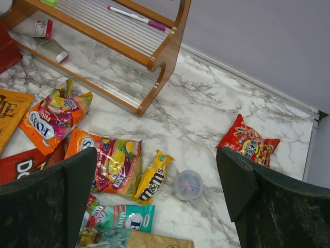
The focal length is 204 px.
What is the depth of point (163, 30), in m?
0.444
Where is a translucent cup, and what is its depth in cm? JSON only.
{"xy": [189, 185], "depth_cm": 42.4}
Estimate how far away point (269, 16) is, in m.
0.474
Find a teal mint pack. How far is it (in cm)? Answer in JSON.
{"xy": [124, 217], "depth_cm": 38.3}
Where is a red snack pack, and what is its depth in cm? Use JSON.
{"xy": [249, 144], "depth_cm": 48.3}
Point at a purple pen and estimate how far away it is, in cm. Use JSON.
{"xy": [136, 17], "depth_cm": 44.9}
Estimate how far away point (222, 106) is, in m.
0.573
